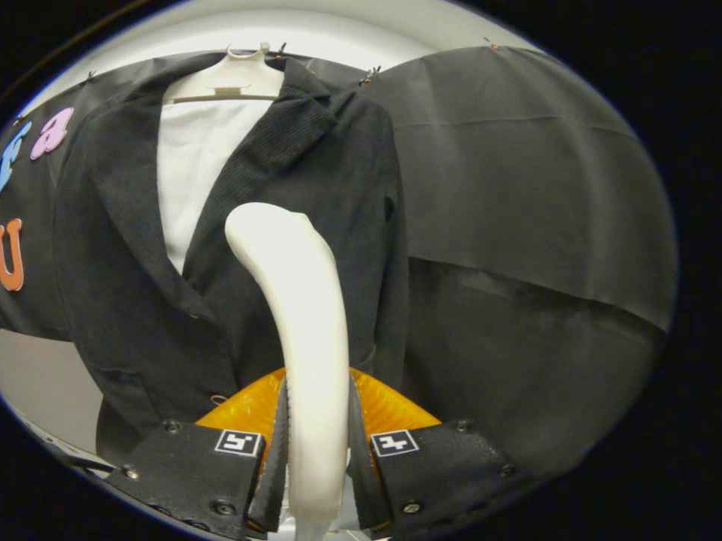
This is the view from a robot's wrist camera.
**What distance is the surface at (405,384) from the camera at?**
62.6 cm

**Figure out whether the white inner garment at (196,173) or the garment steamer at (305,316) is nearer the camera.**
The garment steamer

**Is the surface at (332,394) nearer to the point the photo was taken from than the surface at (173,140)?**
Yes

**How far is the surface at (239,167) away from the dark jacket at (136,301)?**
14.6 cm

